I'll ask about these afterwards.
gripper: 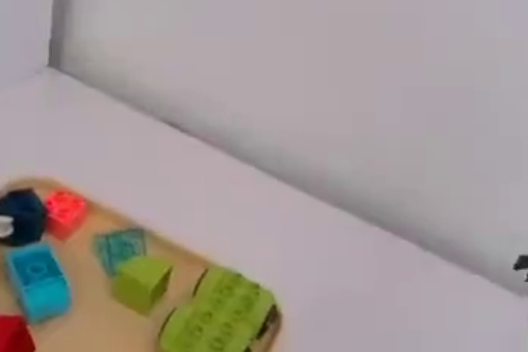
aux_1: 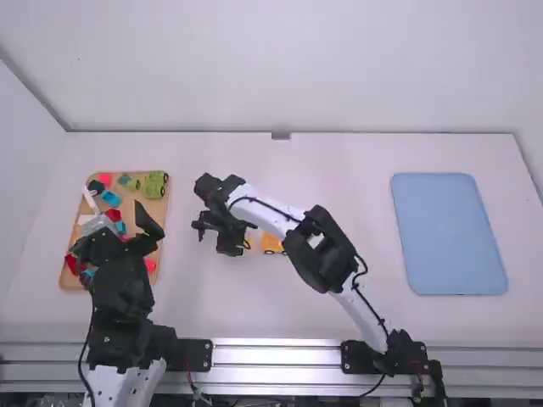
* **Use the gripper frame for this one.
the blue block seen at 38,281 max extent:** 58mm.
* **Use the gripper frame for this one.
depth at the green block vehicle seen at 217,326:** 426mm.
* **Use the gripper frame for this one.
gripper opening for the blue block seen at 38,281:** 37mm.
